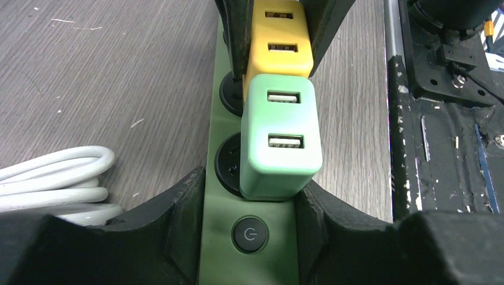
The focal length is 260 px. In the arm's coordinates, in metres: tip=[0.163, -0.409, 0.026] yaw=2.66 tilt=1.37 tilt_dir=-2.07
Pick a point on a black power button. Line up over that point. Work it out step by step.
Black power button: pixel (249, 231)
Where the gripper would land: (247, 175)
Gap right in the image ≈ -0.001 m
Gap up in the image ≈ -0.035 m
Image right, in the arm's axes = (cos(yaw), sin(yaw)) = (cos(2.66), sin(2.66)) = (-0.886, 0.463)
Image up, in the arm's axes = (-sin(yaw), cos(yaw)) = (-0.463, -0.886)
Move = gap right * image right + gap up * image up = -0.001 * (-0.886, 0.463) + (-0.035) * (-0.463, -0.886) = (0.017, 0.031) m
Goal = tip + move = (0.163, -0.409) + (0.017, 0.031) = (0.180, -0.378) m
Length of the move = sqrt(0.017^2 + 0.031^2) = 0.035 m
Lined up already (within 0.02 m)? 0.035 >= 0.02, so no
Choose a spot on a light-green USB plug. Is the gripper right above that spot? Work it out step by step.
Light-green USB plug: pixel (280, 155)
Where the gripper would land: (247, 175)
Gap right in the image ≈ 0.005 m
Gap up in the image ≈ -0.019 m (measured in the arm's xy plane; from this camera angle, the point appears above the landing spot)
Image right, in the arm's axes = (cos(yaw), sin(yaw)) = (cos(2.66), sin(2.66)) = (-0.886, 0.463)
Image up, in the arm's axes = (-sin(yaw), cos(yaw)) = (-0.463, -0.886)
Move = gap right * image right + gap up * image up = 0.005 * (-0.886, 0.463) + (-0.019) * (-0.463, -0.886) = (0.004, 0.019) m
Goal = tip + move = (0.163, -0.409) + (0.004, 0.019) = (0.167, -0.390) m
Length of the move = sqrt(0.004^2 + 0.019^2) = 0.019 m
Lined up (within 0.02 m)? 0.019 < 0.02, so yes
